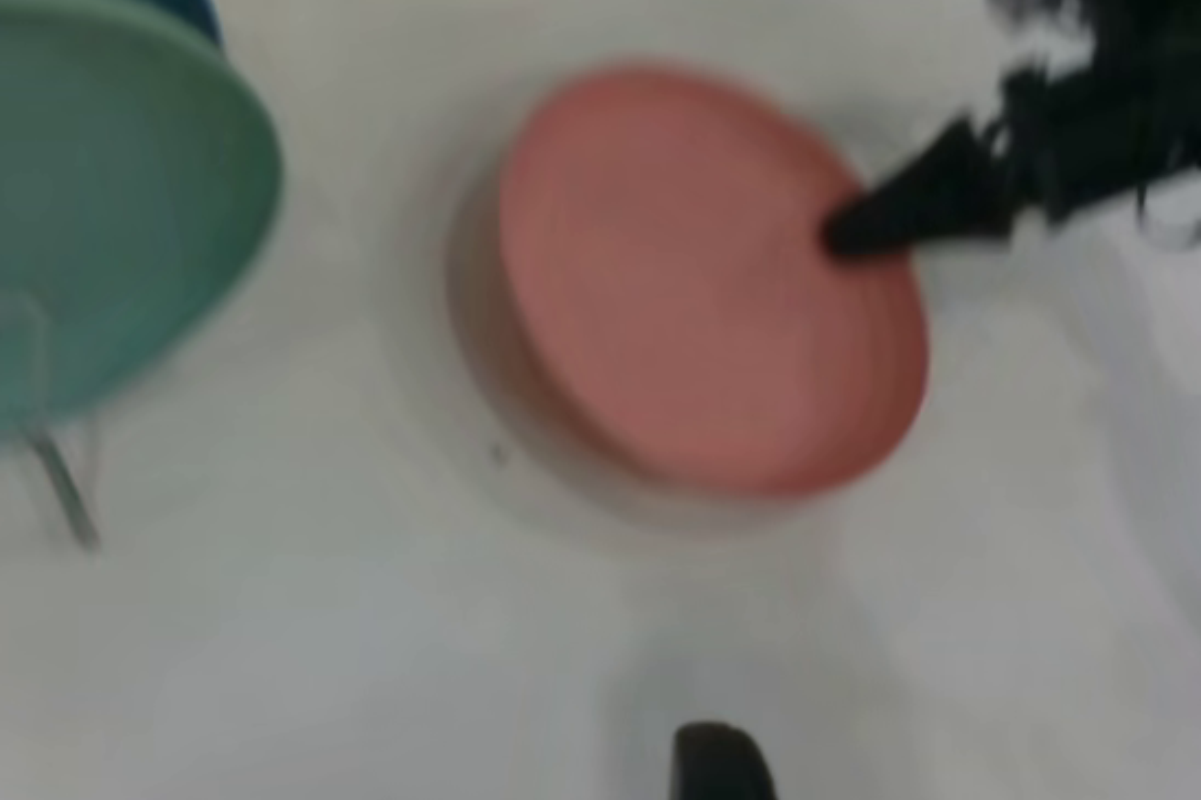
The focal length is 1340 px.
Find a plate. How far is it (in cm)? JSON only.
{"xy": [698, 281], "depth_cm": 54.6}
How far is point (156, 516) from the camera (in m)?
0.445
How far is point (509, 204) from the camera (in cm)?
50.0
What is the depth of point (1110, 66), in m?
0.481
